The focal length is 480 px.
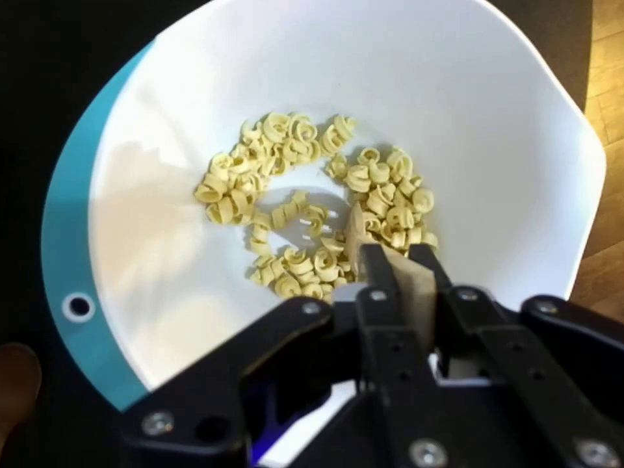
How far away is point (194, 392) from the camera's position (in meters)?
0.091

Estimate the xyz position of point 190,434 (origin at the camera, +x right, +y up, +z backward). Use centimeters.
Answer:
(-2.1, -3.5, -8.3)

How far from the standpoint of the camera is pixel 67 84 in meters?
0.370

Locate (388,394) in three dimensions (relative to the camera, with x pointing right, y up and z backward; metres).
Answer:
(0.013, -0.028, -0.084)

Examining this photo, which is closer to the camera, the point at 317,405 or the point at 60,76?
the point at 317,405

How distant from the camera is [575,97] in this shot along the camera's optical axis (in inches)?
19.63

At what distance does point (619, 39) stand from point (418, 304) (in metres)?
1.671

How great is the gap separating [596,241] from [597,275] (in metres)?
0.105

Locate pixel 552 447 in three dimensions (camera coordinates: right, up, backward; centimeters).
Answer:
(3.6, -3.2, -7.2)

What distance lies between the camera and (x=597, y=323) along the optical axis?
11.3 centimetres

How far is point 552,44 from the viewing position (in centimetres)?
48.7

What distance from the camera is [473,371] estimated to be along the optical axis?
106 mm

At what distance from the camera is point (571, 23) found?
0.490 metres

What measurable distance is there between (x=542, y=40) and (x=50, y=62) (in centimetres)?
45.4

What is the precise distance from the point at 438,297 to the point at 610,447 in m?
0.067

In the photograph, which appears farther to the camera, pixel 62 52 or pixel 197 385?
pixel 62 52

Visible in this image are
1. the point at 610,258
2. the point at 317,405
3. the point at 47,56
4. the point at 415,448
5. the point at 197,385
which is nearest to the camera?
the point at 415,448

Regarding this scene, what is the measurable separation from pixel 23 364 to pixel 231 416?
1.176ft

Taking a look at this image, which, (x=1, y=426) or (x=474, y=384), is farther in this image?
(x=1, y=426)

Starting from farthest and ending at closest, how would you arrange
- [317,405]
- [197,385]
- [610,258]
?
[610,258] > [317,405] > [197,385]

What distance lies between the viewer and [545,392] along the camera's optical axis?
84mm

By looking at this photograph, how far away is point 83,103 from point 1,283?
0.498ft

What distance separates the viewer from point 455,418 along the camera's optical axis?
0.284ft
